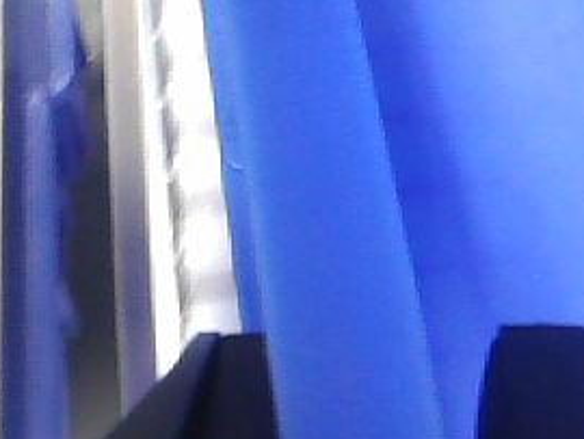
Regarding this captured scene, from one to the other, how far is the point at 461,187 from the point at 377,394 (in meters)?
0.197

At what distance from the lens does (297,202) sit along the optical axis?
10.0 cm

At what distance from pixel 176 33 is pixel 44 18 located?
50 millimetres

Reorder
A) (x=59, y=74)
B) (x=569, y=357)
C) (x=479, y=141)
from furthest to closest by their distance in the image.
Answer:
(x=59, y=74), (x=479, y=141), (x=569, y=357)

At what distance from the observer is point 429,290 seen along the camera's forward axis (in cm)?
33.3

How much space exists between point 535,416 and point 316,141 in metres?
0.032

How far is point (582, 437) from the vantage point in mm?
90

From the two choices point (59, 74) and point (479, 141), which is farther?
point (59, 74)

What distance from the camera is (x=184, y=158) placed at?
0.411 metres

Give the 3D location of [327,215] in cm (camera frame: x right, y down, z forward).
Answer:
(0.3, 0.0, 9.9)

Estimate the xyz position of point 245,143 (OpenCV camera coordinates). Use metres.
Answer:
(-0.005, -0.008, 0.117)

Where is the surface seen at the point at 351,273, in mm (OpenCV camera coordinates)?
(6, 5, 102)

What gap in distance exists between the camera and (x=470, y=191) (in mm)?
285

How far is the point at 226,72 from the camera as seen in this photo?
124mm

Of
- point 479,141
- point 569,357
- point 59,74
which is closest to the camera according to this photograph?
point 569,357

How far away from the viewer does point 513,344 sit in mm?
102

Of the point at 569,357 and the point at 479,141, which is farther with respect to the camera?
the point at 479,141

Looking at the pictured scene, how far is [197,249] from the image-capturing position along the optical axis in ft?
1.304

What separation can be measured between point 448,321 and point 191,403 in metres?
0.206

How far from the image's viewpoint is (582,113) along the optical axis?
0.292 metres

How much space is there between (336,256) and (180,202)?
30.9 centimetres

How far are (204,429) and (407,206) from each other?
0.259 meters
